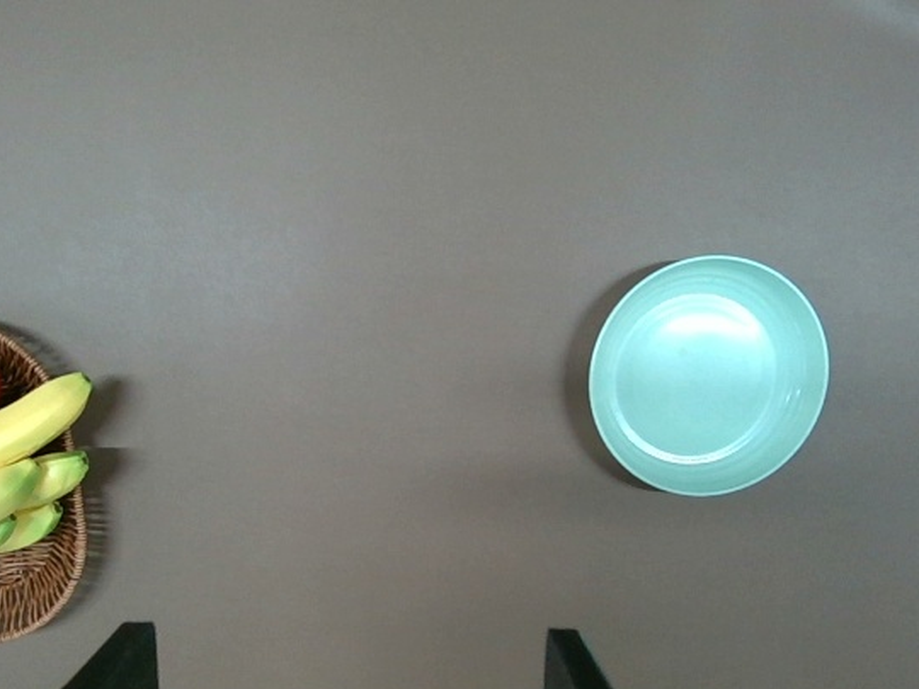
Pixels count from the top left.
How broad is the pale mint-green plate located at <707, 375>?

Approximately 19.4 cm.

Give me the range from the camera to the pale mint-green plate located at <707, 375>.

Approximately 55.9 cm.

